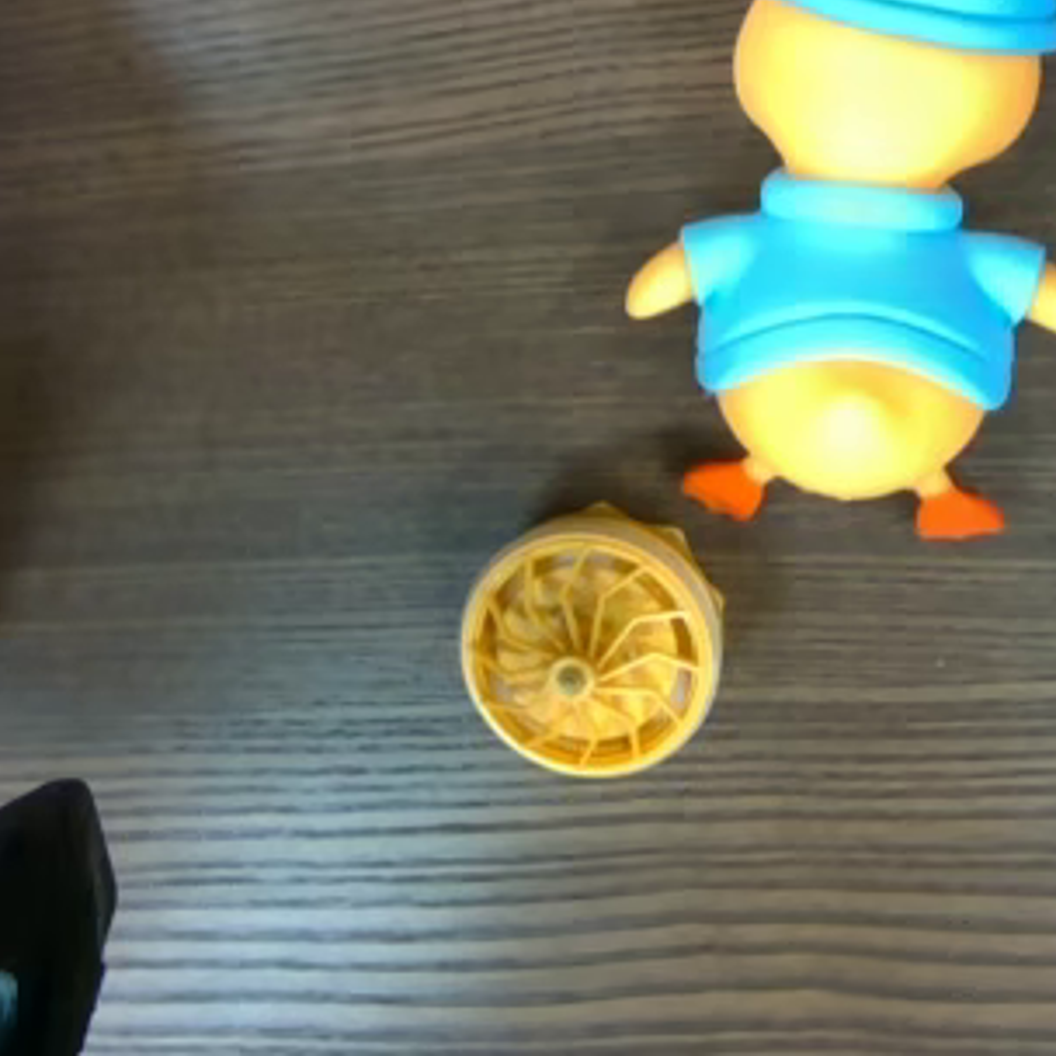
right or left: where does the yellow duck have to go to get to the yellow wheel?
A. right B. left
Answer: B
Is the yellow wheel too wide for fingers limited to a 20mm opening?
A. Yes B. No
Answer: A
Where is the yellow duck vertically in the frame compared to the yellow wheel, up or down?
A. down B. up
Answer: B
